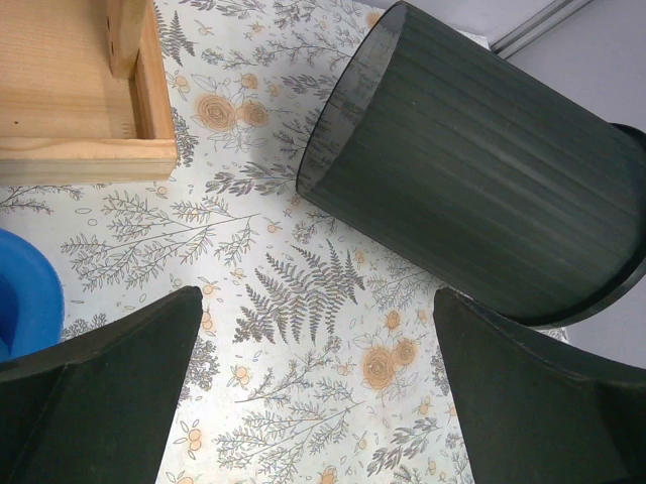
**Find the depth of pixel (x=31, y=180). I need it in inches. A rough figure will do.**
About 11 in.

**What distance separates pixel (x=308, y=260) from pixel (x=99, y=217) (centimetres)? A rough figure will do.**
About 19 cm.

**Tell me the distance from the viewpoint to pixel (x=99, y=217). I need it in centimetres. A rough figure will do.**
About 32 cm.

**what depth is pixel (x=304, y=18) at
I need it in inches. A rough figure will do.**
About 19 in.

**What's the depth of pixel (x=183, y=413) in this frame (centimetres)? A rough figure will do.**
About 32 cm.

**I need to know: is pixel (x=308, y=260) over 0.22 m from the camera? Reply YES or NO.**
YES.

